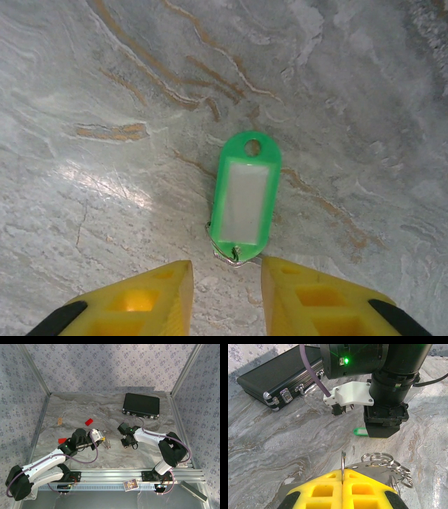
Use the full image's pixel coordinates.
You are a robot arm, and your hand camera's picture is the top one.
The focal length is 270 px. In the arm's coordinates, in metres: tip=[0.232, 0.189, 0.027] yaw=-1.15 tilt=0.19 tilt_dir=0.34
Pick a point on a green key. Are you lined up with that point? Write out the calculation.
Green key: at (245, 193)
Where the gripper would land: (226, 255)
Error right in the picture ≈ 0.006 m
Error up in the picture ≈ 0.024 m
Picture right, in the arm's axes = (cos(yaw), sin(yaw)) = (cos(-1.15), sin(-1.15)) = (0.408, -0.913)
Picture up, in the arm's axes = (-sin(yaw), cos(yaw)) = (0.913, 0.408)
Move = error right × picture right + error up × picture up = 0.006 × (0.408, -0.913) + 0.024 × (0.913, 0.408) = (0.024, 0.004) m
Target = tip + move = (0.232, 0.189) + (0.024, 0.004) = (0.256, 0.193) m
Length of the move = √(0.024² + 0.004²) = 0.024 m
Lined up (within 0.02 m)? 0.024 ≥ 0.02, so no
